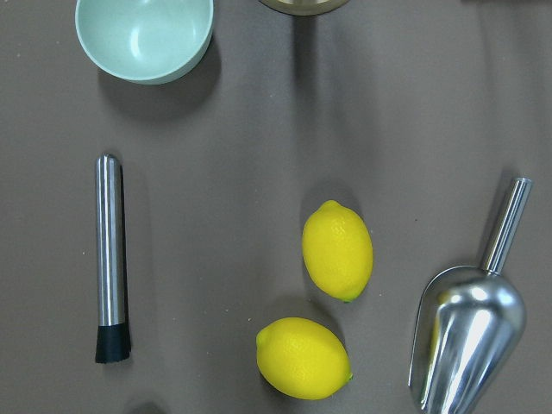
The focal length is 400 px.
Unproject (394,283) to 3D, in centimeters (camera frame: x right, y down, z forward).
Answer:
(11.7, 7.7, 39.8)

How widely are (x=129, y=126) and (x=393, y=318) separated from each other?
339 mm

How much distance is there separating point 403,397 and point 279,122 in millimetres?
302

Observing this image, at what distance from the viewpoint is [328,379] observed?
1.127ft

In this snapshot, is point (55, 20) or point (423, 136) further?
point (55, 20)

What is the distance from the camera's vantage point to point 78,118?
0.433m

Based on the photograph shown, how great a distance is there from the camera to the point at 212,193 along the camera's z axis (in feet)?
1.368

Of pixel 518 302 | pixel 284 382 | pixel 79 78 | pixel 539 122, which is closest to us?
pixel 284 382

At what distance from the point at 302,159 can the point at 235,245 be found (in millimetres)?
113

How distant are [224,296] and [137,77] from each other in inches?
9.02

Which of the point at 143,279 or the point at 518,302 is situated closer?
the point at 518,302

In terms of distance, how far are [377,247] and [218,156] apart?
7.42 inches

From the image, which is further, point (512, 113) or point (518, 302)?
point (512, 113)

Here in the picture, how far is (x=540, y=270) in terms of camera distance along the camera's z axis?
0.390 meters

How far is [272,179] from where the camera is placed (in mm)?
414

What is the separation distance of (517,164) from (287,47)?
26.4 centimetres

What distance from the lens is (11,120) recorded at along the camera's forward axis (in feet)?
1.435

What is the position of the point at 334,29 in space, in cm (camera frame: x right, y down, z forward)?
(6.1, -18.7, 42.5)

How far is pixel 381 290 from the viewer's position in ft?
1.307

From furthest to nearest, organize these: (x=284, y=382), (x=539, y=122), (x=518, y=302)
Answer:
(x=539, y=122) > (x=518, y=302) > (x=284, y=382)

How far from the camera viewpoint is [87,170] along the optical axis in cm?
42.7

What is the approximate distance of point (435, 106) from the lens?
41.1 cm

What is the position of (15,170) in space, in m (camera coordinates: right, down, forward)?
(-0.283, -0.038, 0.432)
